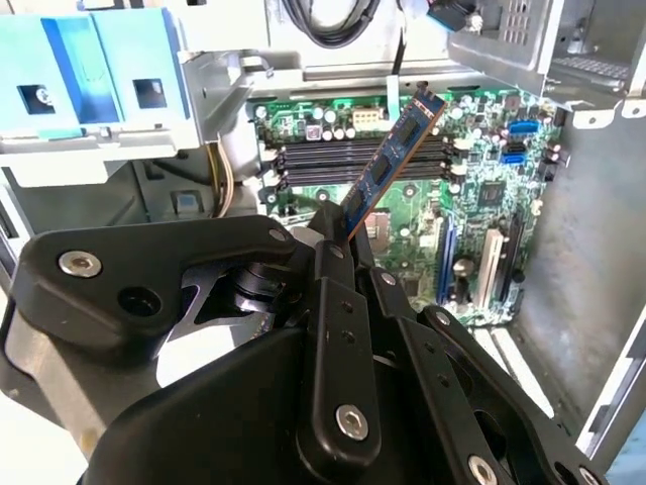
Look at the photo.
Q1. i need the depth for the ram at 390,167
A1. 5.2 inches from the camera.

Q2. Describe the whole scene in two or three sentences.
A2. A black gripper reaches into an open metal computer case, holding a blue memory module in its jaws. Behind it is a green motherboard with long black memory slots and several expansion slots. Bright blue plastic parts are at the upper left, and some cables are visible at the top.

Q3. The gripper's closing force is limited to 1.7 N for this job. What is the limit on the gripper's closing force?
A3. 1.7 N

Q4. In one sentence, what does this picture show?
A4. It shows a black gripper holding a stick of computer memory above a motherboard inside an open computer case.

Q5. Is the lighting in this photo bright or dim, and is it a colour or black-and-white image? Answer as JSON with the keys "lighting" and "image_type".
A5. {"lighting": "bright", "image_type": "colour"}

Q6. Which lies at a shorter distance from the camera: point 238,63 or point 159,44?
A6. That's point 159,44.

